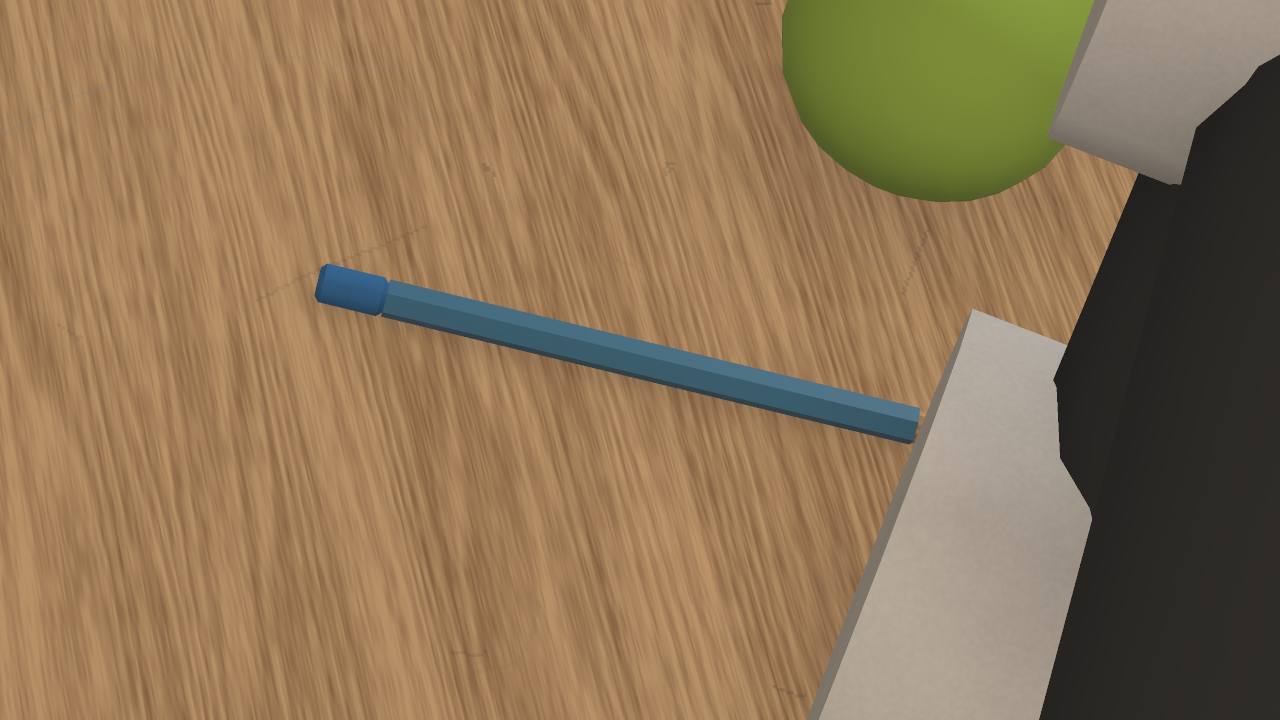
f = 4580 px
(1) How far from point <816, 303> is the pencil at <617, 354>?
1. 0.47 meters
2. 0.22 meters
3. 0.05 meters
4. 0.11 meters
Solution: 3
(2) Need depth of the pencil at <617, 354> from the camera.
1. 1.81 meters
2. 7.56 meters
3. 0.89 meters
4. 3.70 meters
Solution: 3
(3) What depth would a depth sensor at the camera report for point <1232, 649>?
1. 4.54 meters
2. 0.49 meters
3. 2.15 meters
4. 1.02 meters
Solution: 2
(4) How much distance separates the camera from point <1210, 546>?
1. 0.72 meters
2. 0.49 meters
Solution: 2
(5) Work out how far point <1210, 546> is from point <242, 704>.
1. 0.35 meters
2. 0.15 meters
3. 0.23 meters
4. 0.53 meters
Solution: 1
